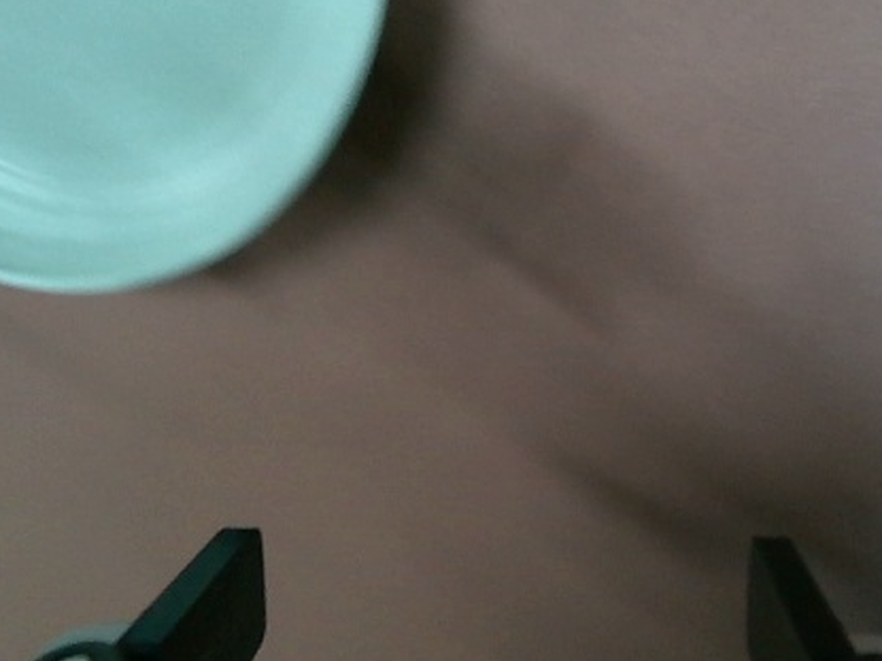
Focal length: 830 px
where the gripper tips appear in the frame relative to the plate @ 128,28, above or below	below
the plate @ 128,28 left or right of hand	left
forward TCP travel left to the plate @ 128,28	5.9 centimetres
